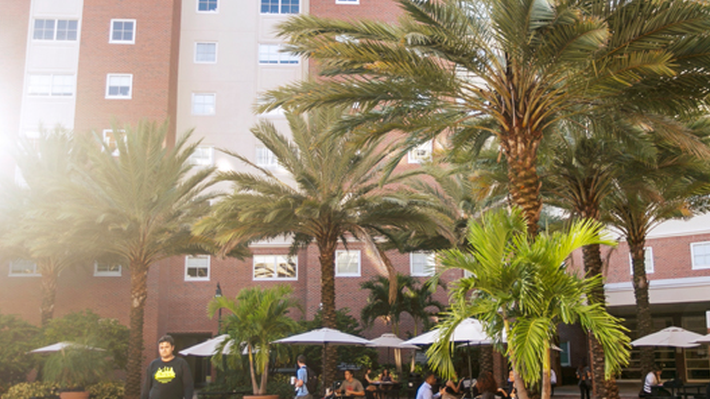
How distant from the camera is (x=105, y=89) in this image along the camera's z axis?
3982 cm

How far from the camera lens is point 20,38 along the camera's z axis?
39.9 meters

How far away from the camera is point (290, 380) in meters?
28.3

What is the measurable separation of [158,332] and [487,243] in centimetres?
3075

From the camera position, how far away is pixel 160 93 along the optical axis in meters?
39.9

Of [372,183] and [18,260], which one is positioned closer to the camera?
[372,183]

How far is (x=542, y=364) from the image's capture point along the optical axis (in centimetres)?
1010

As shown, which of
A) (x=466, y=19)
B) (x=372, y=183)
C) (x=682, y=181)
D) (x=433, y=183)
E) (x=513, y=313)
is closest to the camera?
(x=513, y=313)

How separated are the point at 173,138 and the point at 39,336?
45.9 feet

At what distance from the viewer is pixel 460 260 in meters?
10.8

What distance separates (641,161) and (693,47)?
6007 millimetres

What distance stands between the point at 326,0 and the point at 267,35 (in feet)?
12.1

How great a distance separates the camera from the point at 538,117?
13087 mm

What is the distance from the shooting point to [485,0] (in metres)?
13.2

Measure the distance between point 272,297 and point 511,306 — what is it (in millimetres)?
11988

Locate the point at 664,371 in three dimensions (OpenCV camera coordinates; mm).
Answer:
(14436, 7987, 37647)

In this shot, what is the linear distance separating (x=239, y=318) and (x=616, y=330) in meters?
13.1

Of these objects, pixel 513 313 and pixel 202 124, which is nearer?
pixel 513 313

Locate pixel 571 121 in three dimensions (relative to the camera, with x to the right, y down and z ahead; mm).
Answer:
(4119, -1469, 15205)

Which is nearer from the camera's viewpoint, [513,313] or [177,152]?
[513,313]

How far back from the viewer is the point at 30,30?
40174mm

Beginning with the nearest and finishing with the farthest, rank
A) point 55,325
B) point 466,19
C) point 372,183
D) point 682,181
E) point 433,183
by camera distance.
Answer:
point 466,19, point 682,181, point 372,183, point 55,325, point 433,183

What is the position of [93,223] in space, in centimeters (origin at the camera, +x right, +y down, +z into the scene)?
(-849, 74, 2726)
